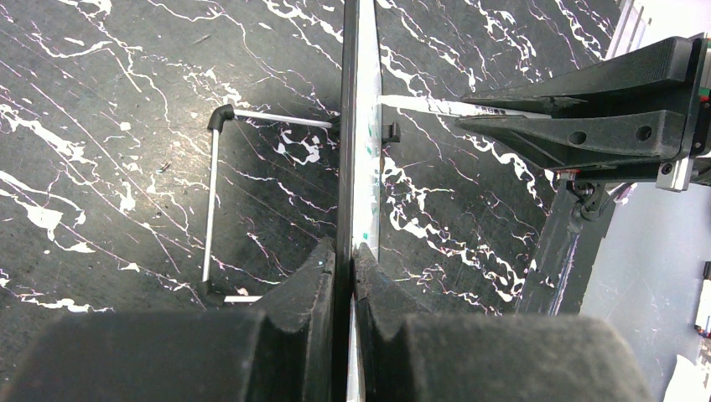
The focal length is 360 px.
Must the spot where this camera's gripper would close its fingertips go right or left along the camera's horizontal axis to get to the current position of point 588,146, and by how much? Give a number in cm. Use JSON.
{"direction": "right", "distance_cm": 14.0}

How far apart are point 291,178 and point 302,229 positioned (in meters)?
0.05

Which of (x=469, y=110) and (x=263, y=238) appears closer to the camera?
(x=469, y=110)

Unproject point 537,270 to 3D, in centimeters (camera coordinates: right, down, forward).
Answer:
(24.5, 8.6, 46.6)

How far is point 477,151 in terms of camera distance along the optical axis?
42.5 cm

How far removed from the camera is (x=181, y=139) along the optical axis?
0.917 feet

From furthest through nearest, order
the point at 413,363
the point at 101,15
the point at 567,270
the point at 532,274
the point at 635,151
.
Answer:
the point at 567,270 > the point at 532,274 > the point at 101,15 > the point at 635,151 > the point at 413,363

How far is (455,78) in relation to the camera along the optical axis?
0.41 metres

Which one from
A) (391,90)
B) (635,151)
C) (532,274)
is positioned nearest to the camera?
(635,151)

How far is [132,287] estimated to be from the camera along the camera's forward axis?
0.853ft

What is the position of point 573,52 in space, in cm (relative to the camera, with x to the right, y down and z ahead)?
(33.1, -22.4, 52.6)

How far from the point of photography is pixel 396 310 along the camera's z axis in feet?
0.25

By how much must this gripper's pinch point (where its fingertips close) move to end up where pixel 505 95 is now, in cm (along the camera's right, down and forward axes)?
(10.7, -9.1, 9.3)

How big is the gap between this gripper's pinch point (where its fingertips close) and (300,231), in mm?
177

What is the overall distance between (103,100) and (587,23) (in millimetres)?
644

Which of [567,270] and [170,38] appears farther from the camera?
[567,270]

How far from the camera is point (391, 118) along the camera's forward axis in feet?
1.21

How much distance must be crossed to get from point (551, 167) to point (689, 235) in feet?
2.15

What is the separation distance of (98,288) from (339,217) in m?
0.22

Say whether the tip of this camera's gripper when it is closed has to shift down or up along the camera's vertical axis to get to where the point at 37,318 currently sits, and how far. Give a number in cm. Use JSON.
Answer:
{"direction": "down", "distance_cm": 5.7}

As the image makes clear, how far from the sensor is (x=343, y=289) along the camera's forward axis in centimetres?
11.8

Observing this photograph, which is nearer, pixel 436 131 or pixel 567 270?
pixel 436 131

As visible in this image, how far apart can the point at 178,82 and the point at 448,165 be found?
27.7 centimetres

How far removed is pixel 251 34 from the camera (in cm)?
30.8

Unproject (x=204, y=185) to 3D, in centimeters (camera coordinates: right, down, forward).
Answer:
(-11.4, -1.5, 28.6)

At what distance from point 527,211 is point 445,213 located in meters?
0.14

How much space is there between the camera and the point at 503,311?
0.43 meters
